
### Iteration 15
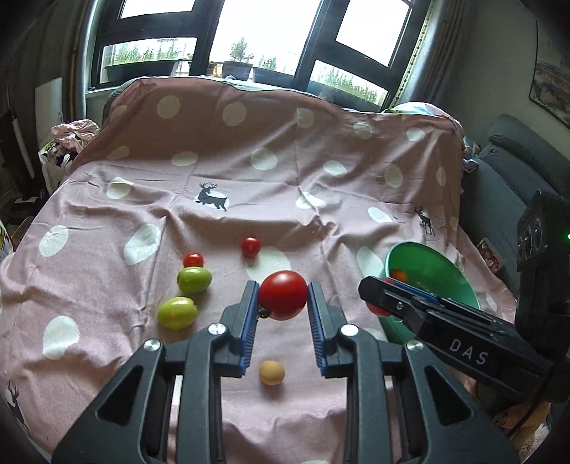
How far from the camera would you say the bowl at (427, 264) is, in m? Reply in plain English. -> The camera is 0.331 m from the bowl at (427, 264).

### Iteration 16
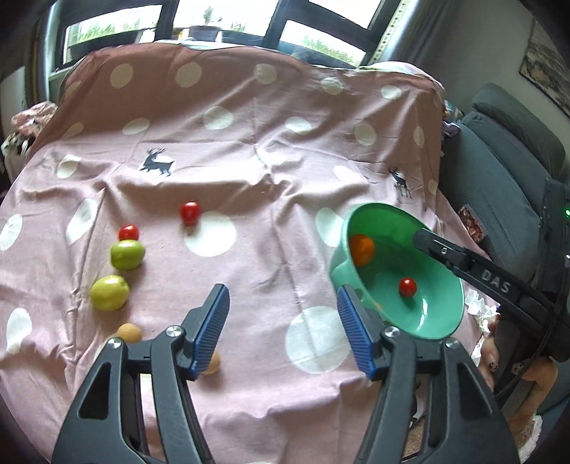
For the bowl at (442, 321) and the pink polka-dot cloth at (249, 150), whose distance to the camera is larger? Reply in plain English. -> the pink polka-dot cloth

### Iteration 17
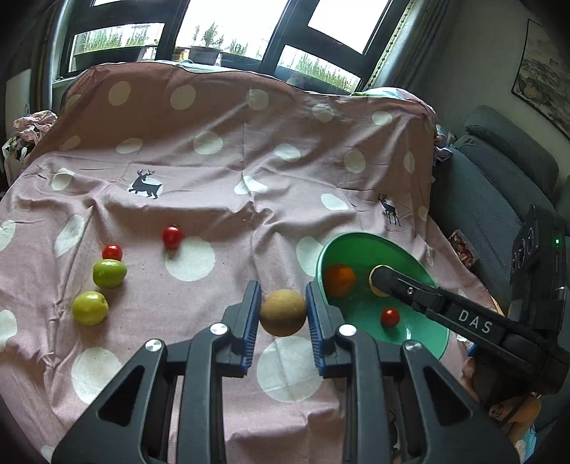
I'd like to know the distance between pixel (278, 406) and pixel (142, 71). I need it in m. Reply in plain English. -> roughly 0.703 m

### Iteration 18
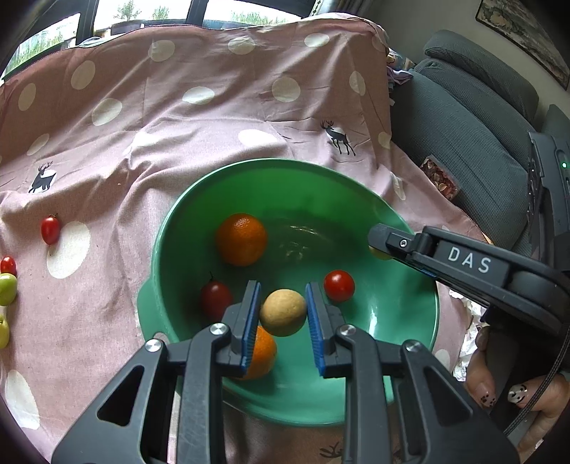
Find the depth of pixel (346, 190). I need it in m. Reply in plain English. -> It's 0.206 m away.
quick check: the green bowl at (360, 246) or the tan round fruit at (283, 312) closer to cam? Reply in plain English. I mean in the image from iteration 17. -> The tan round fruit is nearer the lens.
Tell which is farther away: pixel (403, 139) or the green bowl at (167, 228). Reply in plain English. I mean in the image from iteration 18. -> My answer is pixel (403, 139).
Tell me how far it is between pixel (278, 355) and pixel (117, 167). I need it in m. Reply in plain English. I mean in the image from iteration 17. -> I get 0.431 m.
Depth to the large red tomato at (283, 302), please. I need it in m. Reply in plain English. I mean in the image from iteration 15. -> Its depth is about 0.105 m.
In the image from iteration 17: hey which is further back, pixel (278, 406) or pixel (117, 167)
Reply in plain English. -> Pixel (117, 167) is deeper.
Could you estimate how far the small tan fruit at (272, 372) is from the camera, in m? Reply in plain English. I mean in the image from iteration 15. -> It's roughly 0.181 m from the lens.
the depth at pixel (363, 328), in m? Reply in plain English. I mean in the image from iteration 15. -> It's roughly 0.239 m from the lens.
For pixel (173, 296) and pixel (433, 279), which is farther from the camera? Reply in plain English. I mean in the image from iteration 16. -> It's pixel (433, 279).
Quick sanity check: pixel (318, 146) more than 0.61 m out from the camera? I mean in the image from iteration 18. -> No
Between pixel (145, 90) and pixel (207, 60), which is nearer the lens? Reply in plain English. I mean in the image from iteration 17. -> It looks like pixel (145, 90) is nearer.
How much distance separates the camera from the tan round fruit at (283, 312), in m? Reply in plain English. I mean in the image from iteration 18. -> Roughly 0.100 m.
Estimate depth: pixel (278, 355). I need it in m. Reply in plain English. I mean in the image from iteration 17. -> It's about 0.194 m away.
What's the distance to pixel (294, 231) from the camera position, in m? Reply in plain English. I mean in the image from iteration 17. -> That's 0.325 m.
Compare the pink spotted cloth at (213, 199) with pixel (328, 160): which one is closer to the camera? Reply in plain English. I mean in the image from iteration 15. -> The pink spotted cloth at (213, 199).
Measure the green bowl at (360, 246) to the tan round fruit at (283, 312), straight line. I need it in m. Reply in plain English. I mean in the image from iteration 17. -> Approximately 0.227 m.
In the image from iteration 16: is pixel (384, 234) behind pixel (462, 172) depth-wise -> No
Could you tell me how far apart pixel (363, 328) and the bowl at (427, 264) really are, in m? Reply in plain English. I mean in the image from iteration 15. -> About 0.194 m.
